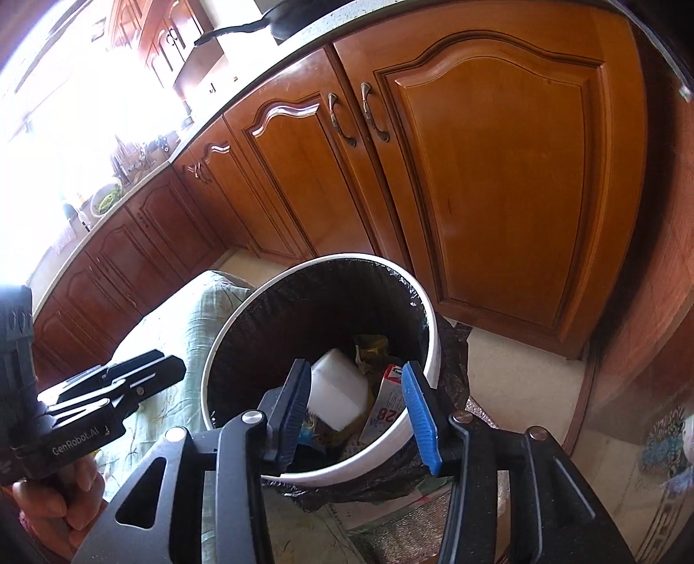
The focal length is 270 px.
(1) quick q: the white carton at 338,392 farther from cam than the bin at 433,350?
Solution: yes
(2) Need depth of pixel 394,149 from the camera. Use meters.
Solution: ~0.404 m
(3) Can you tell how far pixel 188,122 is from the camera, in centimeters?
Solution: ~113.2 cm
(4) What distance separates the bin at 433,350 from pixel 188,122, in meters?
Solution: ~1.808 m
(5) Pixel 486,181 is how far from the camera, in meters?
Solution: ~0.348 m
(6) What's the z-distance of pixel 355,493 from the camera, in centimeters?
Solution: ~16.8 cm
